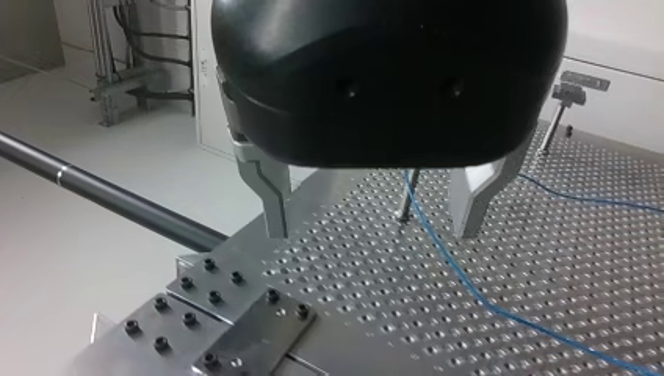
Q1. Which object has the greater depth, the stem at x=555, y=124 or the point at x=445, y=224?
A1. The stem at x=555, y=124

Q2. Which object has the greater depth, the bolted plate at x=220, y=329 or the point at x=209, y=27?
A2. The point at x=209, y=27

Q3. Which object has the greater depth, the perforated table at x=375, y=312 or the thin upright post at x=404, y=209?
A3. The thin upright post

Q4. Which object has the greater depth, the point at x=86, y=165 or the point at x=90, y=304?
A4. The point at x=86, y=165

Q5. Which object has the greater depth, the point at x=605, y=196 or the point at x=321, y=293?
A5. The point at x=605, y=196

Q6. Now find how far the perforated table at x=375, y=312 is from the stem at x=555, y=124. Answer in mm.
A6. Approx. 491 mm

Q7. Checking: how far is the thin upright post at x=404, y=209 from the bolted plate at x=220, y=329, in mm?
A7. Approx. 254 mm

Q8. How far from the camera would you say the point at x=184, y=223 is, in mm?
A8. Approx. 530 mm

